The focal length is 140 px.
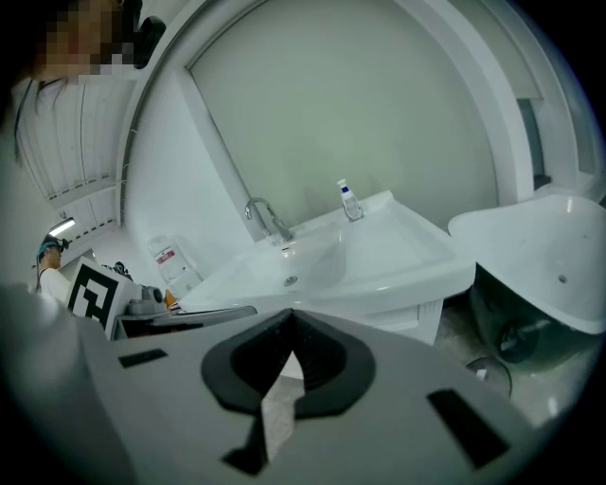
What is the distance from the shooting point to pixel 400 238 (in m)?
0.26

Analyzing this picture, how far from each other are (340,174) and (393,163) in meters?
0.27

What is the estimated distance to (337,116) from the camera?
0.55 m

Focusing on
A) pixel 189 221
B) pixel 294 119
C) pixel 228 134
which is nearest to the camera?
pixel 294 119

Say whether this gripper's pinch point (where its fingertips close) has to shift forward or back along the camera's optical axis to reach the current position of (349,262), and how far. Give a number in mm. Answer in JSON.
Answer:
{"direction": "forward", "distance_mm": 182}

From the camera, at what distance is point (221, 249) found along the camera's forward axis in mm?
984

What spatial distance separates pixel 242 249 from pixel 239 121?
32.39 inches

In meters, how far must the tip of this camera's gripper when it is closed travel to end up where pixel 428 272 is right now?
0.18

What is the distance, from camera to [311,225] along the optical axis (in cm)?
66.8

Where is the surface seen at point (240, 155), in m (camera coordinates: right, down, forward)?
(-0.371, -0.550, 0.785)

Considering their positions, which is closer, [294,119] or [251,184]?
[294,119]

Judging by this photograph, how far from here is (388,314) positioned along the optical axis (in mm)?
225

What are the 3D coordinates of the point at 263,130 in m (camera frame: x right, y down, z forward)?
(-0.199, -0.639, 0.676)

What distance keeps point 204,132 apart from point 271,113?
0.45m

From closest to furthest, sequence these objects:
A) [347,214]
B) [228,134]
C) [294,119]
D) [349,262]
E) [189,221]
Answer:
[349,262] → [347,214] → [294,119] → [228,134] → [189,221]

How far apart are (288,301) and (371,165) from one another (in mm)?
706

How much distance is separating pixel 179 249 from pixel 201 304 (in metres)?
1.20

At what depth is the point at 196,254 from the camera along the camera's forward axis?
1140 mm

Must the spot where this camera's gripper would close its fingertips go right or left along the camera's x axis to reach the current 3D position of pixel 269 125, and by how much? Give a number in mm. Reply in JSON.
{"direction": "left", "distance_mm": 156}

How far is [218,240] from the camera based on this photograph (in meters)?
0.95

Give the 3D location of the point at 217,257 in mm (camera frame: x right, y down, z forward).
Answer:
(-645, 115, 1040)

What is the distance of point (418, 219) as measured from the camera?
0.920 feet

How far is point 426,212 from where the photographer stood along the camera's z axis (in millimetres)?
592

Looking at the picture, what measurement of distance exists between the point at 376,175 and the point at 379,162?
6.6 centimetres

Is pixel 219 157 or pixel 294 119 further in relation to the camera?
pixel 219 157

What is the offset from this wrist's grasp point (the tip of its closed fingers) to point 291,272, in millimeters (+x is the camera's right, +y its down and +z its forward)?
(-25, 71, 482)

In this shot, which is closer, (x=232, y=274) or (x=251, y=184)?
(x=232, y=274)
